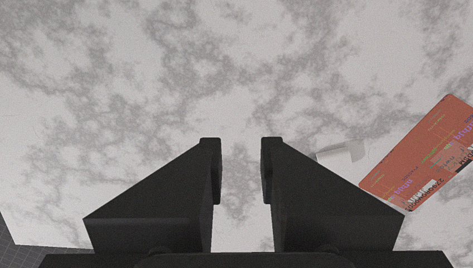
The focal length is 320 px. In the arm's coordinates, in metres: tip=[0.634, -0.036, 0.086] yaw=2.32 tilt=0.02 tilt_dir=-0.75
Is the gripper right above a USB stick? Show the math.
USB stick: pixel (335, 159)
Spot straight below the gripper: (242, 68)
Gap right in the picture ≈ 0.062 m
Gap up in the picture ≈ -0.063 m
Picture right, in the arm's axes = (cos(yaw), sin(yaw)) = (cos(2.32), sin(2.32)) = (-0.681, 0.732)
Picture up, in the arm's axes = (-sin(yaw), cos(yaw)) = (-0.732, -0.681)
Move = gap right × picture right + gap up × picture up = 0.062 × (-0.681, 0.732) + (-0.063) × (-0.732, -0.681) = (0.004, 0.088) m
Target = tip + move = (0.634, -0.036) + (0.004, 0.088) = (0.638, 0.052) m
Distance to move = √(0.004² + 0.088²) = 0.088 m
Lined up (within 0.02 m)? 0.088 ≥ 0.02, so no
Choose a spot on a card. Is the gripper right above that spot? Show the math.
Card: pixel (425, 156)
Spot straight below the gripper: (242, 68)
Gap right in the picture ≈ 0.125 m
Gap up in the picture ≈ -0.065 m
Picture right, in the arm's axes = (cos(yaw), sin(yaw)) = (cos(2.32), sin(2.32)) = (-0.681, 0.732)
Picture up, in the arm's axes = (-sin(yaw), cos(yaw)) = (-0.732, -0.681)
Move = gap right × picture right + gap up × picture up = 0.125 × (-0.681, 0.732) + (-0.065) × (-0.732, -0.681) = (-0.038, 0.136) m
Target = tip + move = (0.634, -0.036) + (-0.038, 0.136) = (0.596, 0.100) m
Distance to move = √((-0.038)² + 0.136²) = 0.141 m
Lined up (within 0.02 m)? 0.141 ≥ 0.02, so no
